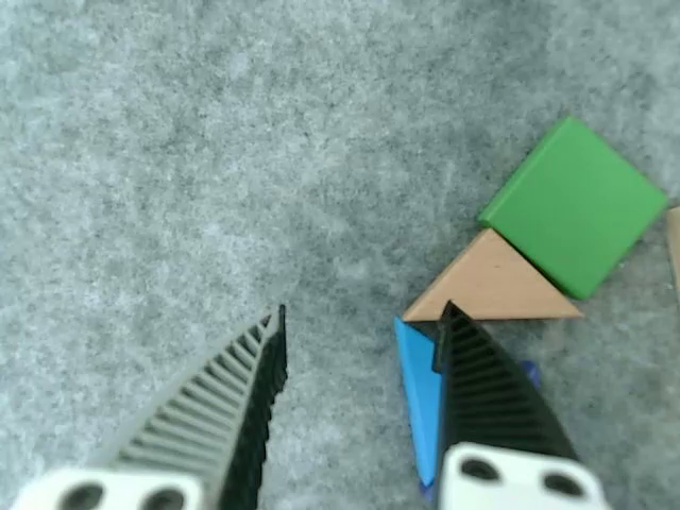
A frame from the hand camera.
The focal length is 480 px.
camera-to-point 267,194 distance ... 0.136 m.
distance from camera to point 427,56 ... 0.134 m.
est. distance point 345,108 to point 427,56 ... 0.027 m.
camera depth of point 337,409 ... 0.141 m.
